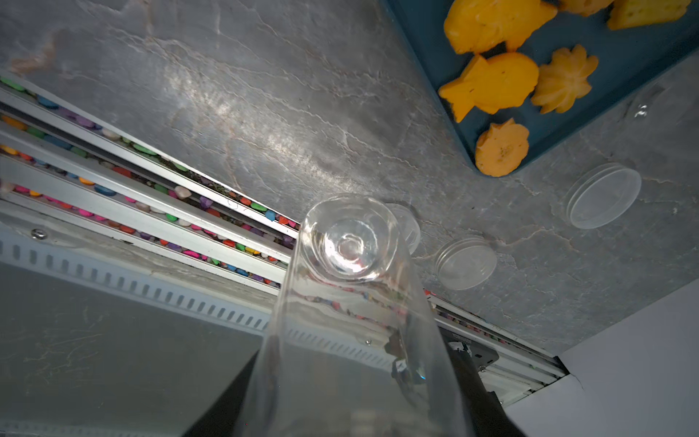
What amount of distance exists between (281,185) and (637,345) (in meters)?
0.661

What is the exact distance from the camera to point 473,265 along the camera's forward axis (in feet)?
0.948

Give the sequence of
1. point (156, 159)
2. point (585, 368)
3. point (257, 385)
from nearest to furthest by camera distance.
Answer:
point (257, 385) < point (156, 159) < point (585, 368)

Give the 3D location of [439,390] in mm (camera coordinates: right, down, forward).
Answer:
(25, 48, 71)

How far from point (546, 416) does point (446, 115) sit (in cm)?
65.2

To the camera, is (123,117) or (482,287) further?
(482,287)

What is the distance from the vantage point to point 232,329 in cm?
30.0

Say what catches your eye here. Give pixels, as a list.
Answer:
- clear jar (352, 303)

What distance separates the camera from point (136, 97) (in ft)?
0.542

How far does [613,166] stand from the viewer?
9.12 inches

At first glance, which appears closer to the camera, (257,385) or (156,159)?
(257,385)

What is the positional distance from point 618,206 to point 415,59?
0.263 meters

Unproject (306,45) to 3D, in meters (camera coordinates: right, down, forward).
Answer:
(-0.029, -0.101, 0.159)

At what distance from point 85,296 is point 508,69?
418mm

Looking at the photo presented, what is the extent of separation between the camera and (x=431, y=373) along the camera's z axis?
7.7cm

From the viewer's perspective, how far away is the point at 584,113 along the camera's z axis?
0.644 feet

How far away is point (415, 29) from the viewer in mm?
158

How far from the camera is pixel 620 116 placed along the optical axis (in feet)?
0.689
